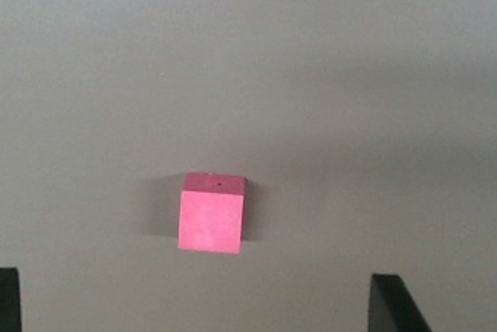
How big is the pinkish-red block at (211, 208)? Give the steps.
Physical size ≈ 7.6 cm
Edges: (209, 250), (213, 173)
Size in pixels = sqrt((213 - 209)^2 + (250 - 173)^2) = 77 px
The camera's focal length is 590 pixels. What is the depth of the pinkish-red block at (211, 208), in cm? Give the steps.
Depth = focal length * physical size / size in pixels = 590 * 7.6 / 77 = 58.2 cm
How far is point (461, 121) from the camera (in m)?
0.610
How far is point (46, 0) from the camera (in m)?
0.598
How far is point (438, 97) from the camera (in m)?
0.607
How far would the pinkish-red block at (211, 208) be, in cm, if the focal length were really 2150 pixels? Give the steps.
Depth = focal length * physical size / size in pixels = 2150 * 7.6 / 77 = 212.2 cm
